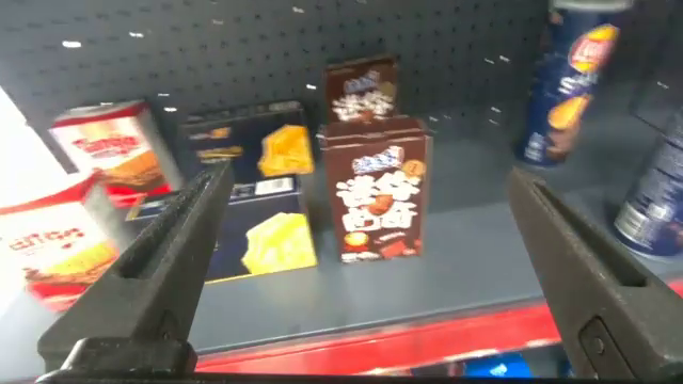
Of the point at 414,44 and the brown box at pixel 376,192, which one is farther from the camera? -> The point at 414,44 is the more distant one.
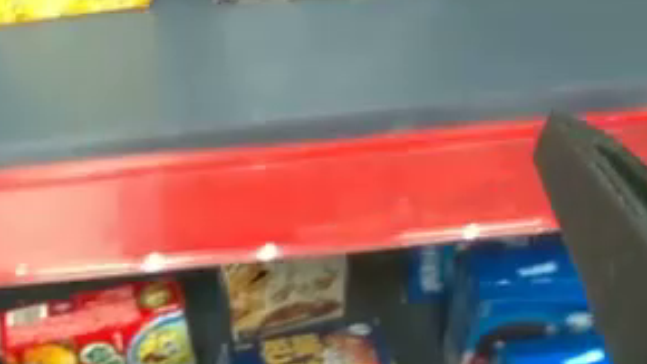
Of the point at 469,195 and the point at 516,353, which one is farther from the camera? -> The point at 516,353 is the more distant one.
